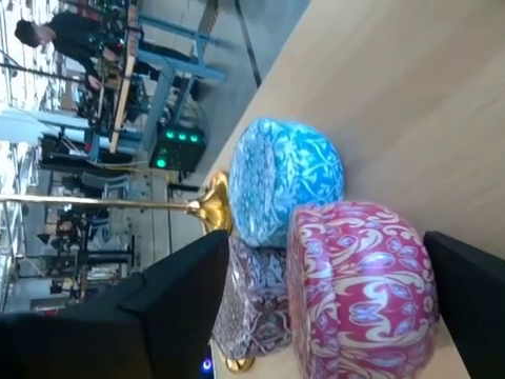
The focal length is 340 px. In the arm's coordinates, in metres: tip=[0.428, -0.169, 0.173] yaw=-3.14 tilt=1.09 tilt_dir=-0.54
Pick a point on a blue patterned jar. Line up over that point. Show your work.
Blue patterned jar: at (281, 176)
Spot straight below the gripper: (330, 245)
Offset right in the image ~ -0.034 m
Offset up in the image ~ 0.026 m
Image right, in the arm's axes = (cos(yaw), sin(yaw)) = (cos(-3.14), sin(-3.14)) = (-1.000, -0.002)
Image up, in the arm's axes = (-sin(yaw), cos(yaw)) = (0.002, -1.000)
Move = offset right * image right + offset up * image up = -0.034 * (-1.000, -0.002) + 0.026 * (0.002, -1.000) = (0.034, -0.026) m
New position = tip + move = (0.428, -0.169) + (0.034, -0.026) = (0.462, -0.195) m
Distance to move = sqrt(0.034**2 + (-0.026)**2) = 0.043 m
Lined up to begin with (within 0.02 m)? 0.043 >= 0.02, so no
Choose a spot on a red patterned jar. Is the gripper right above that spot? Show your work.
Red patterned jar: at (360, 283)
Spot straight below the gripper: (330, 245)
Offset right in the image ~ 0.022 m
Offset up in the image ~ -0.009 m
Image right, in the arm's axes = (cos(yaw), sin(yaw)) = (cos(-3.14), sin(-3.14)) = (-1.000, -0.002)
Image up, in the arm's axes = (-sin(yaw), cos(yaw)) = (0.002, -1.000)
Move = offset right * image right + offset up * image up = 0.022 * (-1.000, -0.002) + (-0.009) * (0.002, -1.000) = (-0.022, 0.009) m
New position = tip + move = (0.428, -0.169) + (-0.022, 0.009) = (0.406, -0.160) m
Distance to move = sqrt((-0.022)**2 + 0.009**2) = 0.024 m
Lined up (within 0.02 m)? 0.024 >= 0.02, so no
